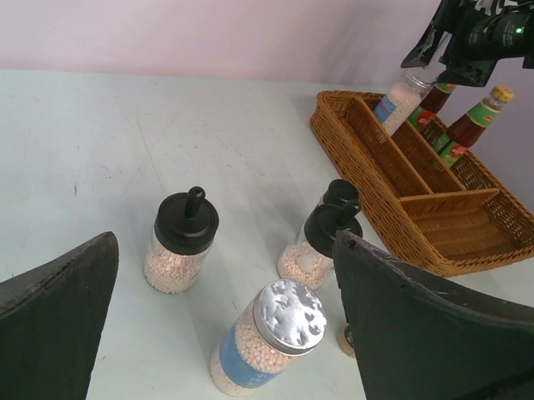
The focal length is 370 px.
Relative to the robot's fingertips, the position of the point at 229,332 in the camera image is lower.
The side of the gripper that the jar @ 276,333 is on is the right.
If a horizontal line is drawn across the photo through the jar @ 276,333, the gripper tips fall above it.
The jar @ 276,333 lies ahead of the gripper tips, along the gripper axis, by 1.2 centimeters.
